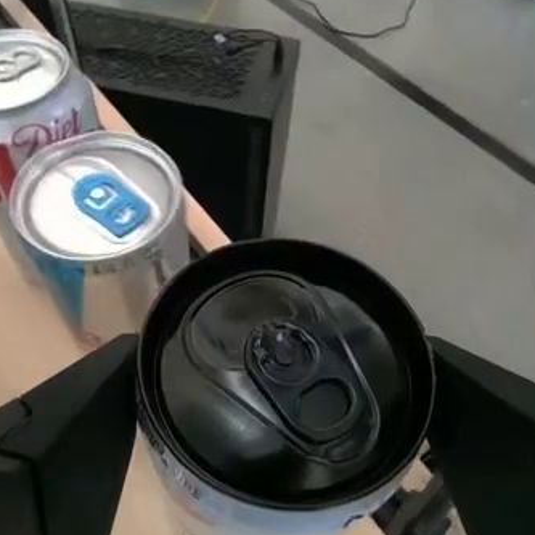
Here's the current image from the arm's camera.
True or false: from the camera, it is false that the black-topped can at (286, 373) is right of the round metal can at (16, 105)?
false
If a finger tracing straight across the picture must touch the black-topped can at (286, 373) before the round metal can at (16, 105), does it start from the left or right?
right
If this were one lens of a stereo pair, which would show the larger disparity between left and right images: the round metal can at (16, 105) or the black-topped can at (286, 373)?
the black-topped can
